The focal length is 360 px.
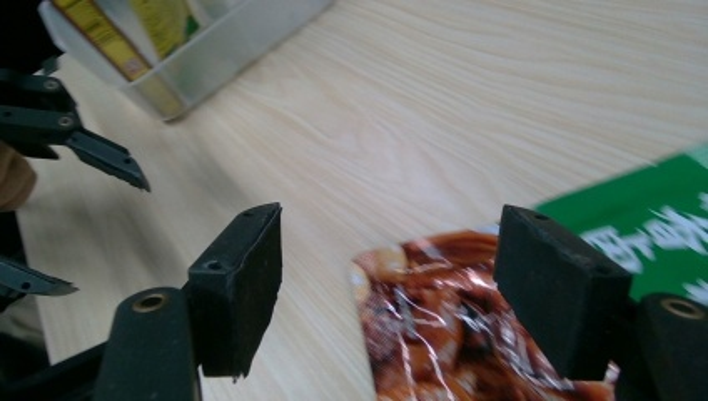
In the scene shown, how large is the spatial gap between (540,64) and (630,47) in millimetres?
52

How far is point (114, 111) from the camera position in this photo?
374 millimetres

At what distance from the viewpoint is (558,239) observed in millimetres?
78

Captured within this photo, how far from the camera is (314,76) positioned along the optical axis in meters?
0.307

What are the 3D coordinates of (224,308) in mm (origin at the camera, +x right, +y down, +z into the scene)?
(-24, 20, 67)

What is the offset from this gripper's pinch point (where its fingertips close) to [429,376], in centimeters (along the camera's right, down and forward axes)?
(2.4, 6.9, 4.2)

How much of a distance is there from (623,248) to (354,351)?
5.16 inches

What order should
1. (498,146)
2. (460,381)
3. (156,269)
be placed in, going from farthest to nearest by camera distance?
(156,269) > (498,146) > (460,381)

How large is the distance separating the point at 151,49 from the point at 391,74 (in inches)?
7.71

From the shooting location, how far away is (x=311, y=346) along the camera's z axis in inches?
7.30

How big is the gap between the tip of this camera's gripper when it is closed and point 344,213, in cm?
11.2

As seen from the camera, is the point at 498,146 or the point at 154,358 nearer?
the point at 154,358

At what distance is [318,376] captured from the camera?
0.579 ft

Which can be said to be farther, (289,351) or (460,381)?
(289,351)

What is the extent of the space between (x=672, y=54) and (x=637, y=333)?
0.775ft

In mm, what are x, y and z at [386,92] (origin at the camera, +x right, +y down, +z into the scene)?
(25, -80, 270)

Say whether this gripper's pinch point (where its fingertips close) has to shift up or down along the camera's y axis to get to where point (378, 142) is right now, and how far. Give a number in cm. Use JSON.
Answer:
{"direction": "up", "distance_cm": 4.6}

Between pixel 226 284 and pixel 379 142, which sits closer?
pixel 226 284

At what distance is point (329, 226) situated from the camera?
221 millimetres

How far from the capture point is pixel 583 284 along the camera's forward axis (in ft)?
0.222

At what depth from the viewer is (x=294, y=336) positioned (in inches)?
7.51

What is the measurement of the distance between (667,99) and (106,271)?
0.371 meters

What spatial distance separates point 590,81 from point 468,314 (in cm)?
16.9

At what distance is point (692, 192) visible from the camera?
164 mm

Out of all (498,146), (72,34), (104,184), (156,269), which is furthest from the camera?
(104,184)

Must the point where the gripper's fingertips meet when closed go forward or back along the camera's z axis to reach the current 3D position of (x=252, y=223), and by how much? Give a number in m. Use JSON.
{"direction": "back", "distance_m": 0.024}

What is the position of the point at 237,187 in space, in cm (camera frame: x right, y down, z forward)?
(-8.3, -0.9, 26.2)
